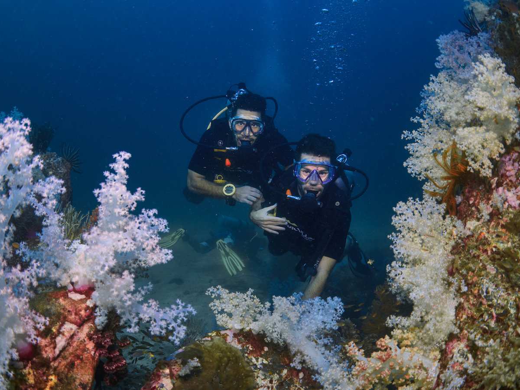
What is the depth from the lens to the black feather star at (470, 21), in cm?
233.0
